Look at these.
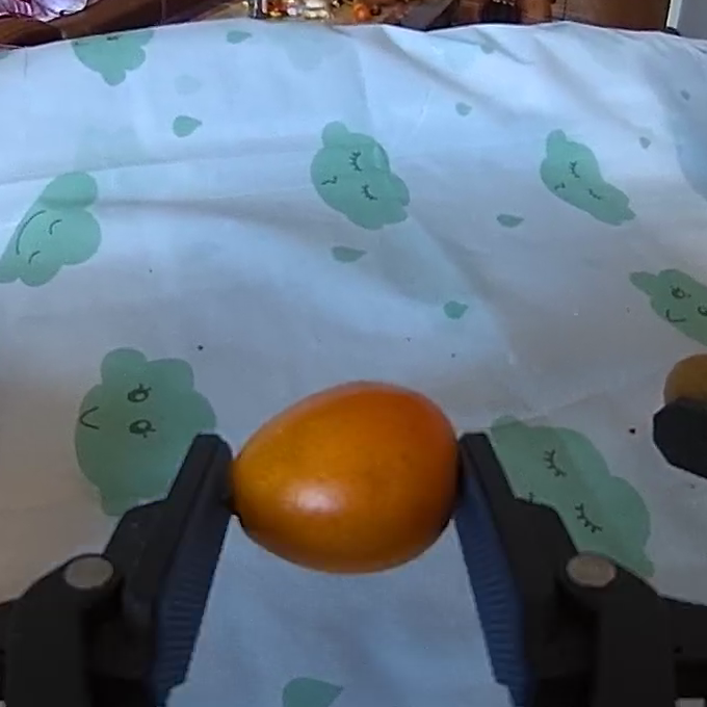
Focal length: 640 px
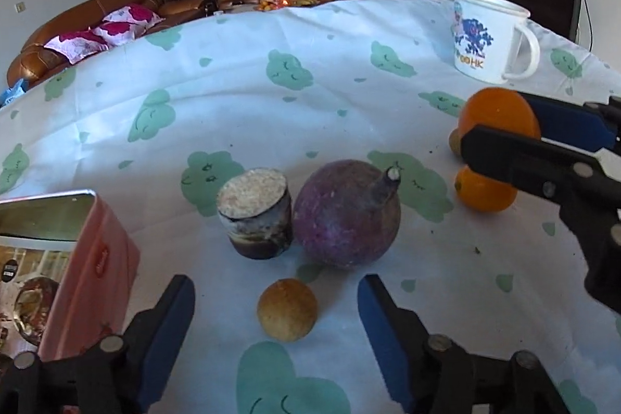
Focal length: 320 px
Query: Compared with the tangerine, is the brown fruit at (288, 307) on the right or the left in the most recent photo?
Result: Left.
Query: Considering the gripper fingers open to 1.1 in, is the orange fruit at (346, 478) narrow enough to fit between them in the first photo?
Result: No.
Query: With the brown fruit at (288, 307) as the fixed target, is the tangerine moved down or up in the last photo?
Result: Down.
